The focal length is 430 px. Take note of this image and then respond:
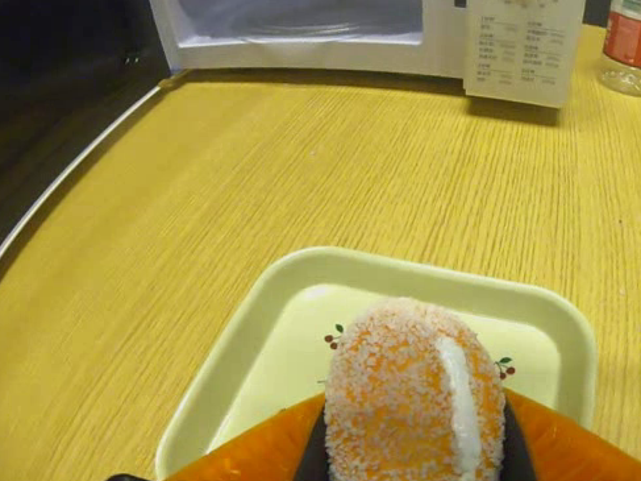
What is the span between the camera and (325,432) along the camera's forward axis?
118mm

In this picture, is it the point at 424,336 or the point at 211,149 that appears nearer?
the point at 424,336

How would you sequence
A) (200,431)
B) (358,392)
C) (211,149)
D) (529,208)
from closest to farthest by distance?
(358,392) < (200,431) < (529,208) < (211,149)

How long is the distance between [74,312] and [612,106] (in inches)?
16.78

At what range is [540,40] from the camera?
21.6 centimetres

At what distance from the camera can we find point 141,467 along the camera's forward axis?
14.8 cm

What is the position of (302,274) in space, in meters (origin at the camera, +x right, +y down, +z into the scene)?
(-0.009, 0.018, 0.199)

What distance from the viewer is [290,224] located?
233 mm

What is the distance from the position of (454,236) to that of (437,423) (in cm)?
12.8

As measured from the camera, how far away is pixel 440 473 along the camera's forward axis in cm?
9.1

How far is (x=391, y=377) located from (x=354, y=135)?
0.216 m

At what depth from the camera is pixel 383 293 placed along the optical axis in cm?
19.2

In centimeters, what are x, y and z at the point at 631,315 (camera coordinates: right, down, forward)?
(13.9, 4.2, 15.2)

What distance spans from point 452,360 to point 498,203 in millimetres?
140

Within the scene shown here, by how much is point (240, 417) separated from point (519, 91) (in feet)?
0.927

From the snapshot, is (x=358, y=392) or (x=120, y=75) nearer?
(x=358, y=392)

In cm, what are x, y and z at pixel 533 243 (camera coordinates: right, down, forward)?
(10.7, 0.2, 19.3)

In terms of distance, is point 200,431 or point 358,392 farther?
point 200,431

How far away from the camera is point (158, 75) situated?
0.375 meters

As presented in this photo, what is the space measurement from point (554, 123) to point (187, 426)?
1.033 feet

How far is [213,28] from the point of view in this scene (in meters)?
0.378

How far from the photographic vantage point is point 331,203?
24.0 cm

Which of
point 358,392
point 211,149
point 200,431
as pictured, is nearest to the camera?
point 358,392
